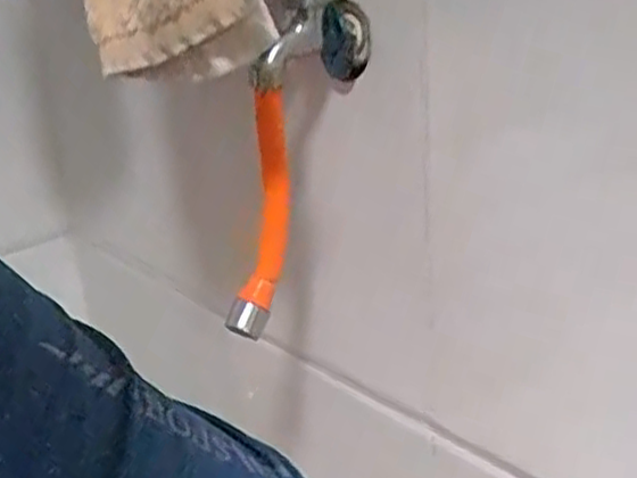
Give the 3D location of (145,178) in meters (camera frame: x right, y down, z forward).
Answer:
(-0.162, -0.057, 0.752)

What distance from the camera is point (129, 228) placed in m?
0.787

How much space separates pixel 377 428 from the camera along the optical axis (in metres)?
0.565

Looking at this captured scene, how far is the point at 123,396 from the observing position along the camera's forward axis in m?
0.214

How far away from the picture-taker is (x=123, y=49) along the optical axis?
1.378 ft

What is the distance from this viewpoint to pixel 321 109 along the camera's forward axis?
51.6 centimetres

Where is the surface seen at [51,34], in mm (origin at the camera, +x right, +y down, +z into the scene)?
(-277, -212, 834)

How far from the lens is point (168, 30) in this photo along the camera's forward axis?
1.226ft

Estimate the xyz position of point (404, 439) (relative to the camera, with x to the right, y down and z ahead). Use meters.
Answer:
(0.057, 0.135, 0.546)

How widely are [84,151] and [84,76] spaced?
7.5 cm

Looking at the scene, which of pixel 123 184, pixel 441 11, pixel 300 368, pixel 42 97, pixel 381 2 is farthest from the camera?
pixel 42 97

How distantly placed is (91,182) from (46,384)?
0.643m

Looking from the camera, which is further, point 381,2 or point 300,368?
point 300,368

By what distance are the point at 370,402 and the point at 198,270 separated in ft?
0.732

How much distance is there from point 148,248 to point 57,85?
21.5cm

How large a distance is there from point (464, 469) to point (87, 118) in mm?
517

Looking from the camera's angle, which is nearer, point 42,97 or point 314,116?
point 314,116

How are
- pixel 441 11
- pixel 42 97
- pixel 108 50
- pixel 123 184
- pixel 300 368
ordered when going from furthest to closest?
pixel 42 97 > pixel 123 184 > pixel 300 368 > pixel 108 50 > pixel 441 11

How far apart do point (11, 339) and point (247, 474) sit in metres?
0.075

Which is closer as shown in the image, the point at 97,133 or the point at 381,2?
the point at 381,2

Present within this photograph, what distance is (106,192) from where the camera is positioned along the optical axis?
31.78 inches

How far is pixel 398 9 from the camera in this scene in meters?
0.462

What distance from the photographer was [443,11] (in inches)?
15.29
